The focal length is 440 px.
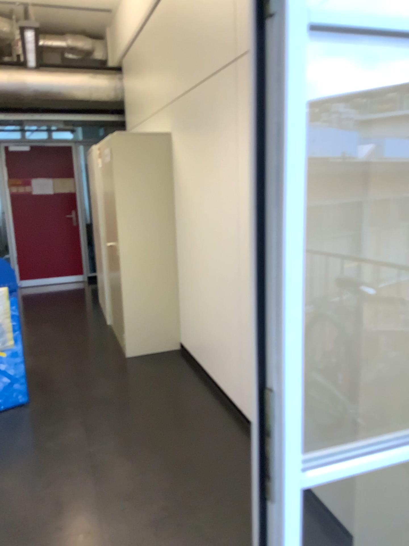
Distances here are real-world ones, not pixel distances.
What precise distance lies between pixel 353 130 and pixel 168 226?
2.45 m

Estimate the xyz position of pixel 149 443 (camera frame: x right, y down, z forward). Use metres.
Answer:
(-0.32, 1.02, 2.57)

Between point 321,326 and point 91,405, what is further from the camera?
point 91,405

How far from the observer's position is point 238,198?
2654 mm

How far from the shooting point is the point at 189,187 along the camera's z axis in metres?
3.47

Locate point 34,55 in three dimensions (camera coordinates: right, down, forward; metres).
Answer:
(-1.46, -1.82, 3.83)

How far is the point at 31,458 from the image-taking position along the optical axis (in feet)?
8.09

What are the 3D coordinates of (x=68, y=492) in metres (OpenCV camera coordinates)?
(-0.66, 1.11, 2.18)

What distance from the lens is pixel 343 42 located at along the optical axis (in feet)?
3.08

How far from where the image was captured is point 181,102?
348cm

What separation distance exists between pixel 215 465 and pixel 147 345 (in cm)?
175

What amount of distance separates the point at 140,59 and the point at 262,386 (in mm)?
4673

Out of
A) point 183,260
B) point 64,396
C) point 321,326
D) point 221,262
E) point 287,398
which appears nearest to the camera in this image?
point 287,398

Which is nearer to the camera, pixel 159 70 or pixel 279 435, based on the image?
pixel 279 435

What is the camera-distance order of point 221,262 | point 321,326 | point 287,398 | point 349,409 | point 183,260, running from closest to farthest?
1. point 287,398
2. point 349,409
3. point 321,326
4. point 221,262
5. point 183,260

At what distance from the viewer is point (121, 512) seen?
2045mm

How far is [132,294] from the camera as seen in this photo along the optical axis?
384 cm

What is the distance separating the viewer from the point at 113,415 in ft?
9.51

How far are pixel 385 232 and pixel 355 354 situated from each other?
478 mm

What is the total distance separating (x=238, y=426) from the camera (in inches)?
109

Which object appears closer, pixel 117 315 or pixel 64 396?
pixel 64 396

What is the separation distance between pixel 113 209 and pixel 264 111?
11.1ft

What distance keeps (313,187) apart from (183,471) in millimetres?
1569
